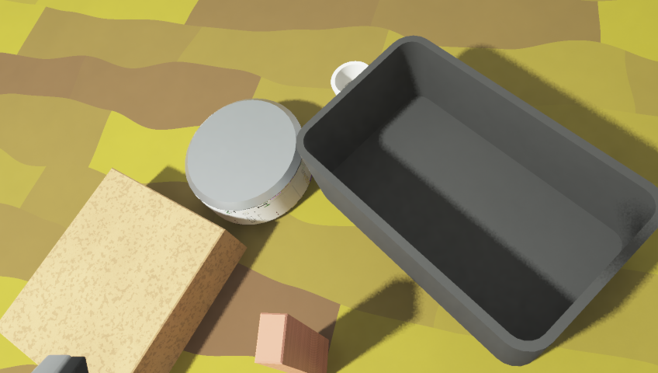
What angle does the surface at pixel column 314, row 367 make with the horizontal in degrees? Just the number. 90
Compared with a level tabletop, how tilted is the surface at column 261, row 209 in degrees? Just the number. 90
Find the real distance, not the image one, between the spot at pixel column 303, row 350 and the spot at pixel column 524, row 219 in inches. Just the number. 6.0
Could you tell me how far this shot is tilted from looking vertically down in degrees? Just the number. 28
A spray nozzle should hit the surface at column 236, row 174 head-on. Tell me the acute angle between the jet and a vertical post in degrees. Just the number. 0
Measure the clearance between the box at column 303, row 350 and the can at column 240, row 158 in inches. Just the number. 3.3
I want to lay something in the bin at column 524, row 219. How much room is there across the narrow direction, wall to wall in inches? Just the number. 3.7
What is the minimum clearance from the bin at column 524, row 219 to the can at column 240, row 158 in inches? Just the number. 0.3
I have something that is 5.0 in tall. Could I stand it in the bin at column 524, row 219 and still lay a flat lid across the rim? no
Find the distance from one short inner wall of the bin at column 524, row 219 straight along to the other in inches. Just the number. 6.5
